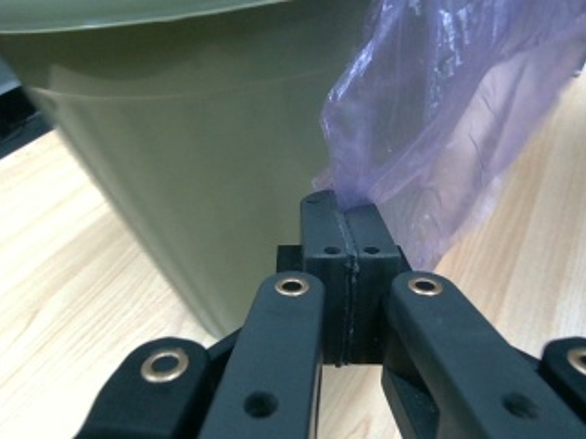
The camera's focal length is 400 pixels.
farther item, the bucket wall seen at (180,165) vs the spot at (438,308):
The bucket wall seen at (180,165).
the spot at (510,194) z-depth:
30.3 cm.
Distance (the spot at (438,308), the spot at (510,194)):
27.7 cm.
the spot at (347,207)-the spot at (8,390) closer to camera:
The spot at (347,207).
the spot at (162,107) camera range:
11.4 cm.
